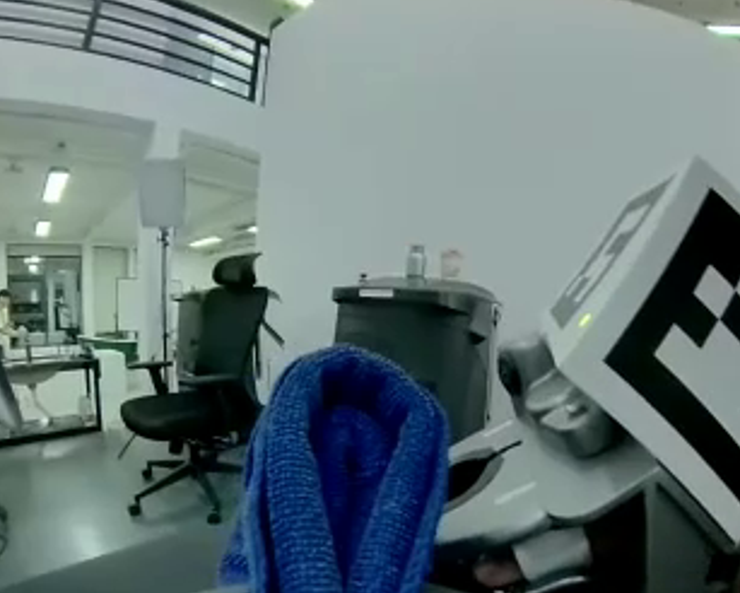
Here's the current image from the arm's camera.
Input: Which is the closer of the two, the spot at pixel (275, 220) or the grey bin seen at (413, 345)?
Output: Of the spot at pixel (275, 220) and the grey bin seen at (413, 345), the camera is closer to the grey bin seen at (413, 345).
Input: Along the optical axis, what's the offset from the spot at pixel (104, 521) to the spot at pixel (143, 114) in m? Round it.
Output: Relative to the camera, the spot at pixel (143, 114) is deeper than the spot at pixel (104, 521) by 1.4 meters.
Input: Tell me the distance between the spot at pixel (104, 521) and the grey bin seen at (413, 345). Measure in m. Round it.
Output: Straight-line distance, the spot at pixel (104, 521) to the grey bin seen at (413, 345): 1.5 meters.
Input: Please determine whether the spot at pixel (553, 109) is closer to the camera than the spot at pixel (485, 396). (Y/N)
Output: N
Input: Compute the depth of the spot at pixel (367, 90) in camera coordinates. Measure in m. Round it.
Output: In this image, the depth of the spot at pixel (367, 90) is roughly 2.4 meters.
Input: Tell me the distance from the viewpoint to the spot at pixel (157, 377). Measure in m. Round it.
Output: As far as I can tell, the spot at pixel (157, 377) is 1.6 meters from the camera.
